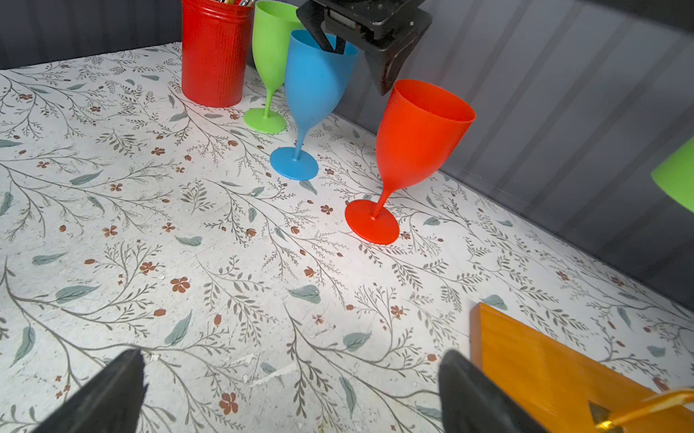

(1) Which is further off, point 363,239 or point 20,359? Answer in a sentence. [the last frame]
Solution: Comparing how far point 363,239 and point 20,359 are from the camera, the farther is point 363,239.
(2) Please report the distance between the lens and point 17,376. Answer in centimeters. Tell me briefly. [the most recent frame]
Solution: The z-distance from the camera to point 17,376 is 19.1 centimeters.
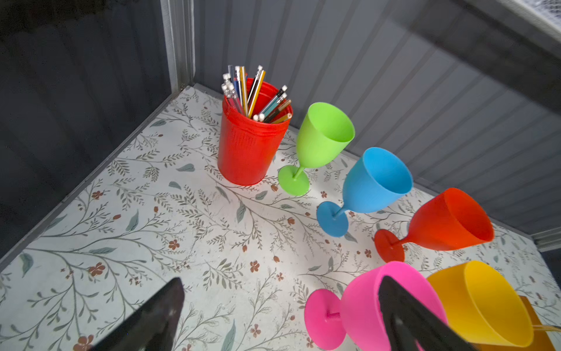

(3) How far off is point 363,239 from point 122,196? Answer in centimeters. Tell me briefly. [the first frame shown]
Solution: The distance of point 122,196 from point 363,239 is about 28.5 centimeters.
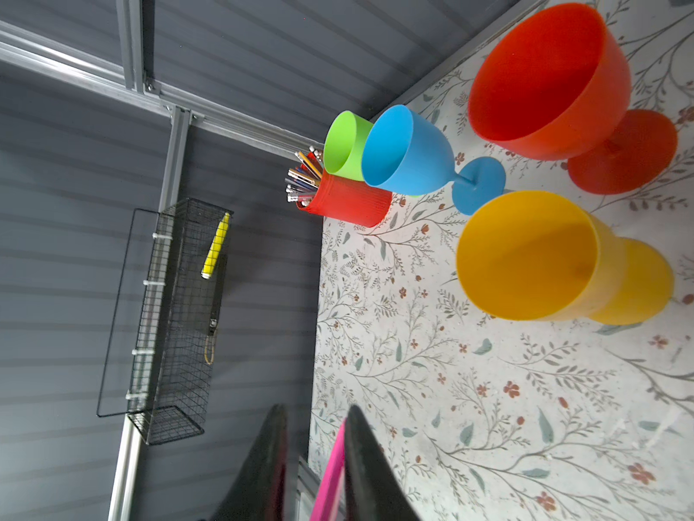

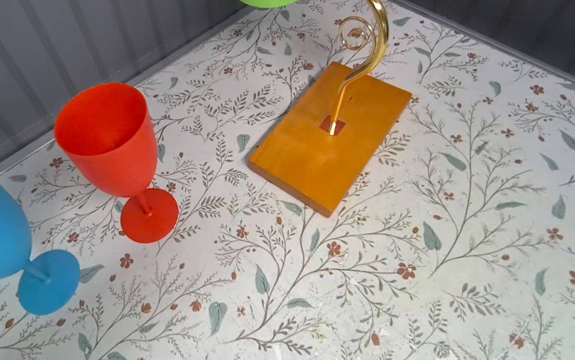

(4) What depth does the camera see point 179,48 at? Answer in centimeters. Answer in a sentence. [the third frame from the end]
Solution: The distance from the camera to point 179,48 comes out to 45.4 centimeters.
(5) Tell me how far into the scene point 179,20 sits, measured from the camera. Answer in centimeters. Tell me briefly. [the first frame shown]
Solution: The range from the camera to point 179,20 is 64.0 centimeters.
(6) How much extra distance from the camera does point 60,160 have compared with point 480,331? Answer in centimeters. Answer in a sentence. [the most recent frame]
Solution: From the camera, point 60,160 is more distant than point 480,331 by 6.2 centimeters.
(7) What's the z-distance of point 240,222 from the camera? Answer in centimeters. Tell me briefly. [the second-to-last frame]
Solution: The distance from the camera to point 240,222 is 67.8 centimeters.
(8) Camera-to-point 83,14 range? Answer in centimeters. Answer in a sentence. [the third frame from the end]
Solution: Relative to the camera, point 83,14 sits at a depth of 25.8 centimeters.
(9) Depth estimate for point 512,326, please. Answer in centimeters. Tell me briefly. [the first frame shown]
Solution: Point 512,326 is at a depth of 36.4 centimeters.
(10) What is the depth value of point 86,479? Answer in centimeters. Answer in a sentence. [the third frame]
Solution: Relative to the camera, point 86,479 sits at a depth of 47.8 centimeters.
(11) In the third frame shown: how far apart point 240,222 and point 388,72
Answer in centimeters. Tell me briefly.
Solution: The distance of point 240,222 from point 388,72 is about 43.3 centimeters.
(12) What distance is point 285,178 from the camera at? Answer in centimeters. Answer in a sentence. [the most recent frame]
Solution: Seen from the camera, point 285,178 lies at a depth of 43.0 centimeters.
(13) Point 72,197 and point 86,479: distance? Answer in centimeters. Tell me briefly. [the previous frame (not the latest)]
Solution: The straight-line distance between point 72,197 and point 86,479 is 47.7 centimeters.
